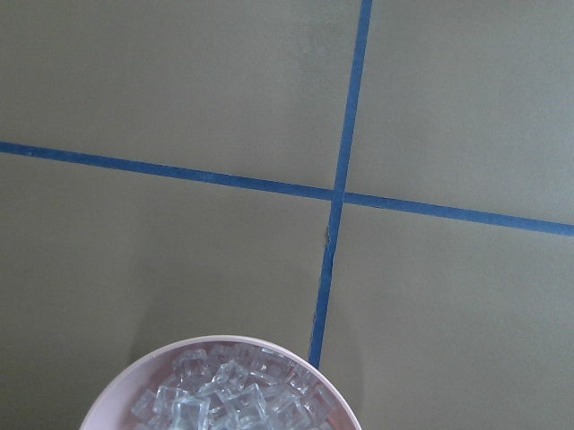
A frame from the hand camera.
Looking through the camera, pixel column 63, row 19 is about 399 millimeters away.
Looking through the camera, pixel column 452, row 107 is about 385 millimeters away.
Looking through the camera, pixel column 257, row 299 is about 373 millimeters away.
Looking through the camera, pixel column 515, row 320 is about 368 millimeters away.
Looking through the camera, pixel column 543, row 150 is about 380 millimeters away.
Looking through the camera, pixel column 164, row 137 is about 387 millimeters away.
